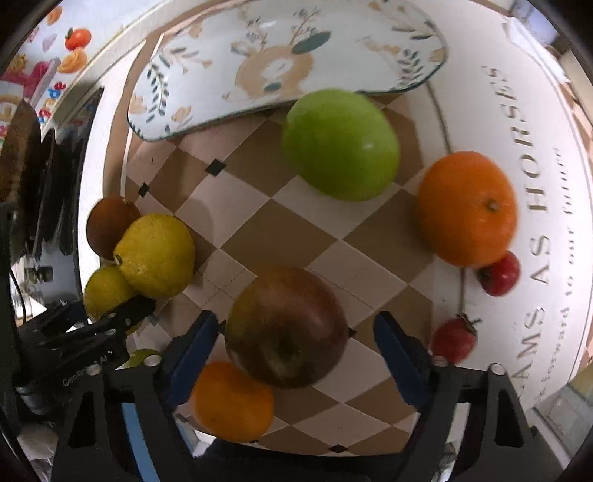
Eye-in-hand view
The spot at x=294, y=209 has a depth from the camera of 14cm.
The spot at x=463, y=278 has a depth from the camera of 12cm.
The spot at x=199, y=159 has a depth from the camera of 16cm.
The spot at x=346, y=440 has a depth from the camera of 14cm.
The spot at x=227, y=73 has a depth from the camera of 14cm.
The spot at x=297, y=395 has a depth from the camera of 15cm.
